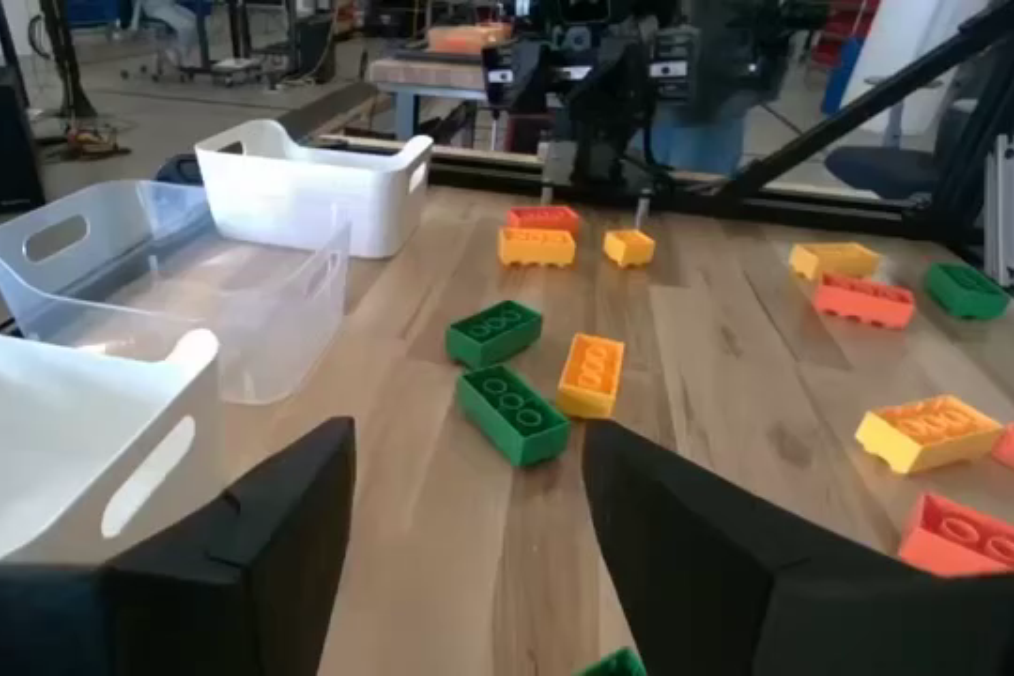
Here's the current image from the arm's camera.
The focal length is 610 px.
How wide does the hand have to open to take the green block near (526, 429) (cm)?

3.8 cm

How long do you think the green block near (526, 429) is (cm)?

6.9 cm

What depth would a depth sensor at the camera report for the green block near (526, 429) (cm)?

31.8 cm

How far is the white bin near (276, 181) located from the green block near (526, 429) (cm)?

32.8 cm

